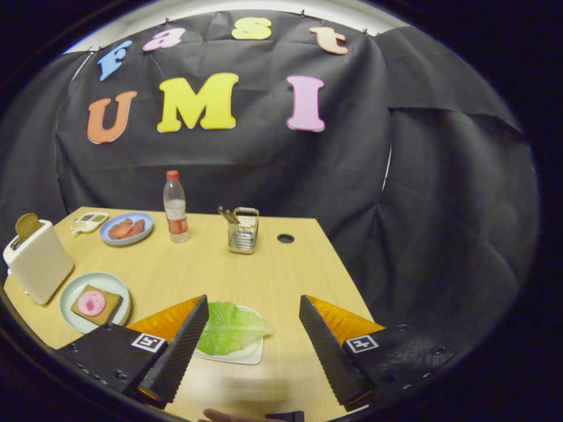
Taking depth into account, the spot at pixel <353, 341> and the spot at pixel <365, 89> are 0.990m apart.
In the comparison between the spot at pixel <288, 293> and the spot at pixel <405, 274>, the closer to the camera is the spot at pixel <288, 293>.
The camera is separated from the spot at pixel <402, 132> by 0.622m.
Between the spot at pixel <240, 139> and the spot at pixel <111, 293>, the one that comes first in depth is the spot at pixel <111, 293>.
